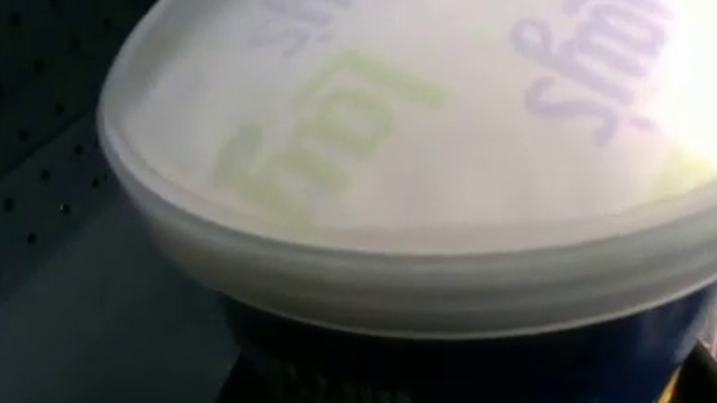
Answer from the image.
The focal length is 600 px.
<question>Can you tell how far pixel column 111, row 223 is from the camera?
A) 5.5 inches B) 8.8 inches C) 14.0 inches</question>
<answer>C) 14.0 inches</answer>
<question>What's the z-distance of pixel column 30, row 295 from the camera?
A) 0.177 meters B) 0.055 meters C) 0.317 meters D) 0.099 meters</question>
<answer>C) 0.317 meters</answer>
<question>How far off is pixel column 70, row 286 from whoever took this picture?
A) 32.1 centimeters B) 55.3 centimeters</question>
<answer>A) 32.1 centimeters</answer>
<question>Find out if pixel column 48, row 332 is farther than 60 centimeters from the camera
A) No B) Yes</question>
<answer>A) No</answer>
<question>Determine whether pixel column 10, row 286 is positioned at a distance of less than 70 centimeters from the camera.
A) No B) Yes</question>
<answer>B) Yes</answer>
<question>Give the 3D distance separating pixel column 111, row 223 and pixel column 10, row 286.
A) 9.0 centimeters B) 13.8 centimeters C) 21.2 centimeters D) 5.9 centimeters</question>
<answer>D) 5.9 centimeters</answer>
